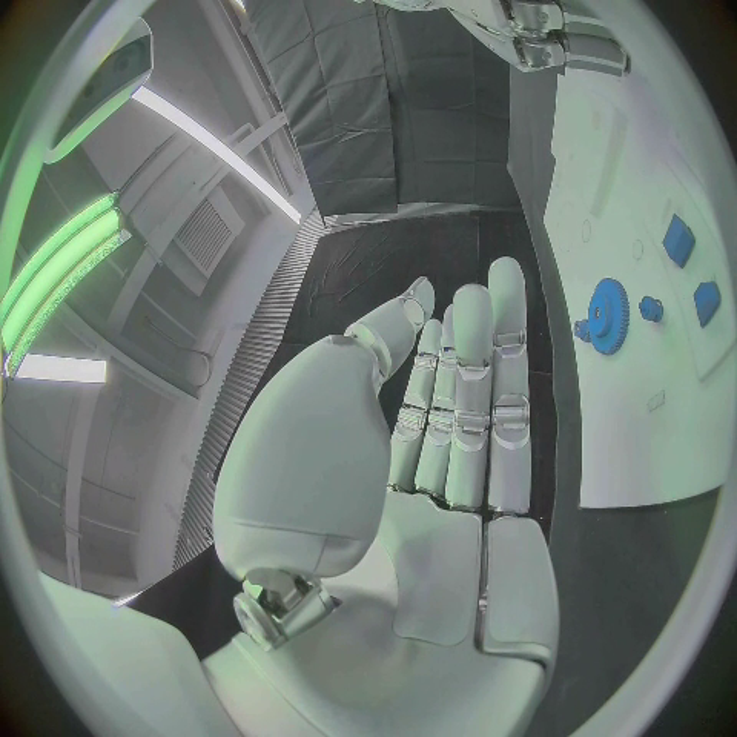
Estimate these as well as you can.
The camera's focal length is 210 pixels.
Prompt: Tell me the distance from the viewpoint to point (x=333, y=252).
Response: 1.23 metres

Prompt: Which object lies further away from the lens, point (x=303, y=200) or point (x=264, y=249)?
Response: Point (x=303, y=200)

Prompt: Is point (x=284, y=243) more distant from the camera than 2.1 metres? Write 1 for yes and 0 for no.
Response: 0

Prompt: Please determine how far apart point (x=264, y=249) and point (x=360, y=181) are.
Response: 1.04 metres

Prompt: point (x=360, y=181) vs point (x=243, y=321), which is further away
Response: Point (x=243, y=321)

